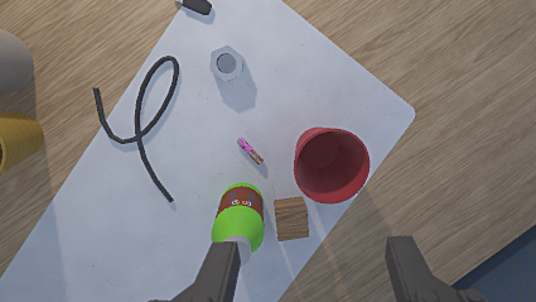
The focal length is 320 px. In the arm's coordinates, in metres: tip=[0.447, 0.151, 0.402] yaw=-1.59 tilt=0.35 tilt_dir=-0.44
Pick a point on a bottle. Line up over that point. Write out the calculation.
Bottle: at (240, 219)
Going straight down, the gripper lands at: (274, 127)
Error right in the image ≈ -0.046 m
Error up in the image ≈ -0.082 m
Image right, in the arm's axes = (cos(yaw), sin(yaw)) = (cos(-1.59), sin(-1.59)) = (-0.019, -1.000)
Image up, in the arm's axes = (-sin(yaw), cos(yaw)) = (1.000, -0.019)
Move = error right × image right + error up × image up = -0.046 × (-0.019, -1.000) + (-0.082) × (1.000, -0.019) = (-0.081, 0.048) m
Target = tip + move = (0.447, 0.151) + (-0.081, 0.048) = (0.366, 0.199) m
Length of the move = √((-0.081)² + 0.048²) = 0.094 m
Lined up to begin with (within 0.02 m)? 0.094 ≥ 0.02, so no
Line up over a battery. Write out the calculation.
Battery: at (250, 151)
Going straight down, the gripper lands at: (274, 127)
Error right in the image ≈ -0.034 m
Error up in the image ≈ -0.029 m
Image right, in the arm's axes = (cos(yaw), sin(yaw)) = (cos(-1.59), sin(-1.59)) = (-0.019, -1.000)
Image up, in the arm's axes = (-sin(yaw), cos(yaw)) = (1.000, -0.019)
Move = error right × image right + error up × image up = -0.034 × (-0.019, -1.000) + (-0.029) × (1.000, -0.019) = (-0.028, 0.035) m
Target = tip + move = (0.447, 0.151) + (-0.028, 0.035) = (0.419, 0.186) m
Length of the move = √((-0.028)² + 0.035²) = 0.045 m
Lined up to begin with (within 0.02 m)? 0.045 ≥ 0.02, so no
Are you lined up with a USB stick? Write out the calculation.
USB stick: at (193, 1)
Going straight down, the gripper lands at: (274, 127)
Error right in the image ≈ -0.090 m
Error up in the image ≈ 0.160 m
Image right, in the arm's axes = (cos(yaw), sin(yaw)) = (cos(-1.59), sin(-1.59)) = (-0.019, -1.000)
Image up, in the arm's axes = (-sin(yaw), cos(yaw)) = (1.000, -0.019)
Move = error right × image right + error up × image up = -0.090 × (-0.019, -1.000) + 0.160 × (1.000, -0.019) = (0.162, 0.087) m
Target = tip + move = (0.447, 0.151) + (0.162, 0.087) = (0.609, 0.238) m
Length of the move = √(0.162² + 0.087²) = 0.184 m
Lined up (within 0.02 m)? 0.184 ≥ 0.02, so no
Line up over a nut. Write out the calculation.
Nut: at (218, 56)
Going straight down, the gripper lands at: (274, 127)
Error right in the image ≈ -0.065 m
Error up in the image ≈ 0.095 m
Image right, in the arm's axes = (cos(yaw), sin(yaw)) = (cos(-1.59), sin(-1.59)) = (-0.019, -1.000)
Image up, in the arm's axes = (-sin(yaw), cos(yaw)) = (1.000, -0.019)
Move = error right × image right + error up × image up = -0.065 × (-0.019, -1.000) + 0.095 × (1.000, -0.019) = (0.096, 0.063) m
Target = tip + move = (0.447, 0.151) + (0.096, 0.063) = (0.543, 0.214) m
Length of the move = √(0.096² + 0.063²) = 0.115 m
Lined up to begin with (within 0.02 m)? 0.115 ≥ 0.02, so no
